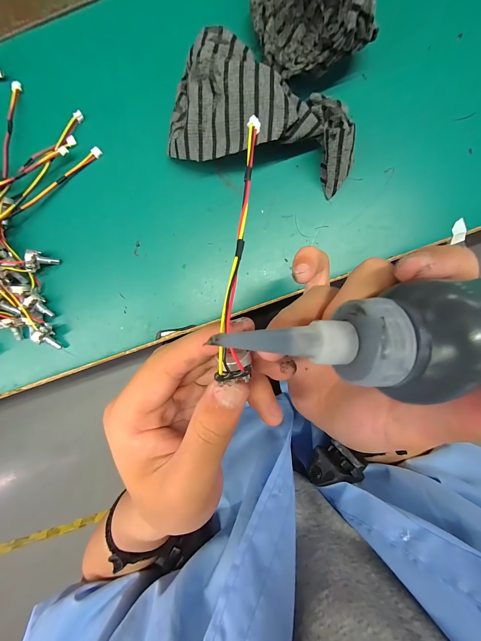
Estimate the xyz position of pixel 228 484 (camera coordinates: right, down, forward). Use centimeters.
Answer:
(-1.2, 17.6, 27.3)

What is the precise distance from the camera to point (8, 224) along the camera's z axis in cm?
23.9

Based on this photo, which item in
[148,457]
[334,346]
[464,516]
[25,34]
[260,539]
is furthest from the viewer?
[25,34]

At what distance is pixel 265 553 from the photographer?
0.174m

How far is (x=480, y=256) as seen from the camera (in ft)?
2.243

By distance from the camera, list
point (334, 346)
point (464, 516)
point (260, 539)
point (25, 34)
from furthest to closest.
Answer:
point (25, 34) > point (464, 516) > point (260, 539) > point (334, 346)

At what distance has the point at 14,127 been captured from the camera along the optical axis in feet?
0.752

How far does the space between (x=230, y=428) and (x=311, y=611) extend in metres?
0.151

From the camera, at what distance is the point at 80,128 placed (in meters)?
0.234

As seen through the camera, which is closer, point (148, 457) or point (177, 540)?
point (148, 457)

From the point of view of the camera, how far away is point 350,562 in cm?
19.3

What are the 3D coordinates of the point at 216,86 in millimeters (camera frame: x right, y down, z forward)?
(-18, -175, 189)

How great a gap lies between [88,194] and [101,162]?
0.104ft

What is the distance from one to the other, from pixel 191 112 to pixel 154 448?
0.774ft

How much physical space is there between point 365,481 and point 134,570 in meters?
0.248

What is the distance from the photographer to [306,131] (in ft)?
0.662

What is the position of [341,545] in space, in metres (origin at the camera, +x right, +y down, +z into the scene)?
(0.082, 0.183, 0.206)

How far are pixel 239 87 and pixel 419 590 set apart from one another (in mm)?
363

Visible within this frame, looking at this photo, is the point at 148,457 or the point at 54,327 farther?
the point at 54,327

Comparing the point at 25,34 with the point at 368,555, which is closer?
the point at 368,555

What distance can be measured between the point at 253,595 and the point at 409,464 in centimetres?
20.2

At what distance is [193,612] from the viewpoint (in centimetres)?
17.4

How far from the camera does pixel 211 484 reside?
0.119 meters
